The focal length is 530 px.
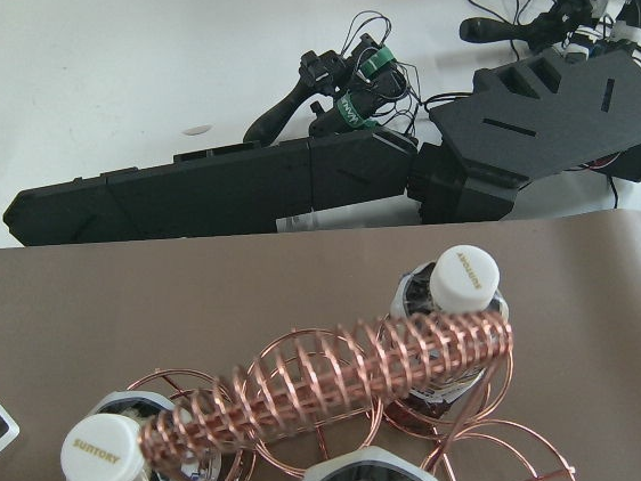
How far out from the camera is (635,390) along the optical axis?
43.5cm

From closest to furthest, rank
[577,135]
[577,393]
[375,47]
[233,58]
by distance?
[577,393], [577,135], [375,47], [233,58]

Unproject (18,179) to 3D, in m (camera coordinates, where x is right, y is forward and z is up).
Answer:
(-0.367, 0.654, 0.074)

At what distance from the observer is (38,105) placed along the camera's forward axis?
706 millimetres

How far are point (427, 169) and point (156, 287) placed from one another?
296 mm

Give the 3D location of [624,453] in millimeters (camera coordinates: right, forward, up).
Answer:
(240, 413, -168)

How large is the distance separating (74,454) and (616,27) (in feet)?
2.565

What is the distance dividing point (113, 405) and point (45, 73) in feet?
2.066

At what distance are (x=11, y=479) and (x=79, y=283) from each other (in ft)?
0.534

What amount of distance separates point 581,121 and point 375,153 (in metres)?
0.214

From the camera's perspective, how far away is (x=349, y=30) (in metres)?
0.768

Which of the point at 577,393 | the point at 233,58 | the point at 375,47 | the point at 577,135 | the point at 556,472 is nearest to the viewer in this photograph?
the point at 556,472

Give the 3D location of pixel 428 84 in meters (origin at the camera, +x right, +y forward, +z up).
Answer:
(0.148, 0.722, 0.214)

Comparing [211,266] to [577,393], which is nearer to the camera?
[577,393]

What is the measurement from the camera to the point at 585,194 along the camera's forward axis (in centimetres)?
64.4

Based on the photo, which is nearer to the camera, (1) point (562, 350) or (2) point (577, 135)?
(1) point (562, 350)

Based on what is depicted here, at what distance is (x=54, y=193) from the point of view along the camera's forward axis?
0.476m

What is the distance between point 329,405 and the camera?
20.8cm

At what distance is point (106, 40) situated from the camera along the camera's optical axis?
0.760m

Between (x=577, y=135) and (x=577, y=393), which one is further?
(x=577, y=135)

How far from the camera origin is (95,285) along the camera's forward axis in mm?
484

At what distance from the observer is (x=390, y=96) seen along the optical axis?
1.963ft

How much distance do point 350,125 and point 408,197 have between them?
10.4cm
